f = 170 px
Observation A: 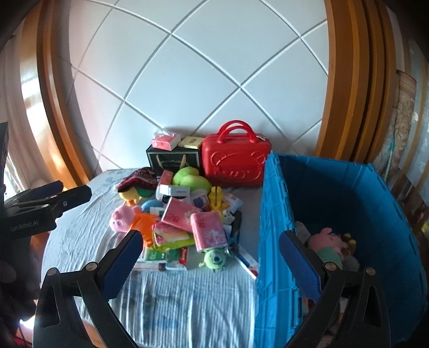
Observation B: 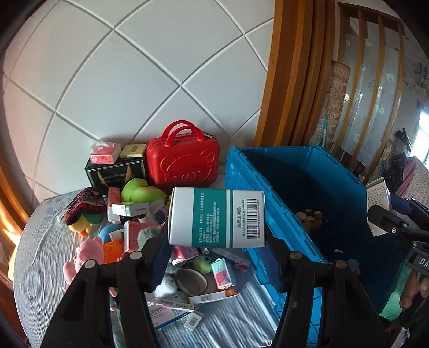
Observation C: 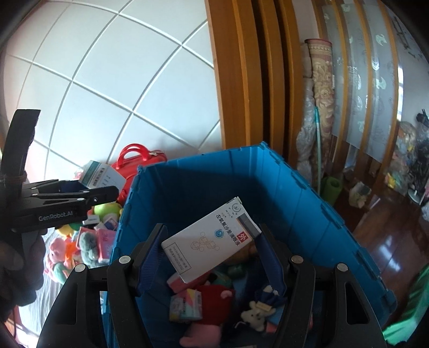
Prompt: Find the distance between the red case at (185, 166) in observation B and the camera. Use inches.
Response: 25.6 inches.

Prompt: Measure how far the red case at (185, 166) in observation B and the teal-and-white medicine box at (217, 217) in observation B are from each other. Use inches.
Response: 22.6 inches.

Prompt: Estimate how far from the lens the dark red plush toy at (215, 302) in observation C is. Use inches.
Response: 12.4 inches.

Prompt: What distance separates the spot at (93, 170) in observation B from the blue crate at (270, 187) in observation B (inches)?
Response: 26.1 inches.

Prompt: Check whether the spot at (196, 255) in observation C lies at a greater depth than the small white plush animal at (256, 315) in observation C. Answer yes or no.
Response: No.

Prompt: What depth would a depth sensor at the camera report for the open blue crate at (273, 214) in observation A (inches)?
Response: 12.3 inches.

